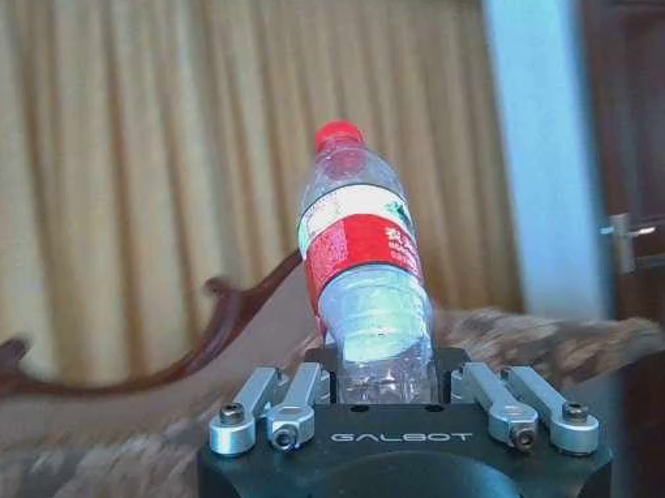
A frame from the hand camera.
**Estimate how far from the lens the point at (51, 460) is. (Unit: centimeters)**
I'd estimate 105.6 cm.

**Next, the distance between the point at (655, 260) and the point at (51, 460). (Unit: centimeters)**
Roughly 195.4 cm.

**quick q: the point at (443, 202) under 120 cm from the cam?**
no

